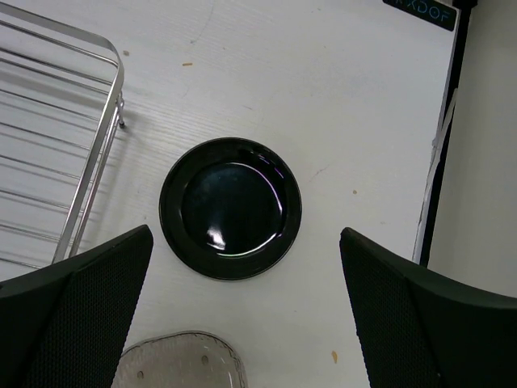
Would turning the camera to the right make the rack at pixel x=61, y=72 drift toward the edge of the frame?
Yes.

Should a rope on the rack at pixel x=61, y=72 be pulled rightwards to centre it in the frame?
Yes.

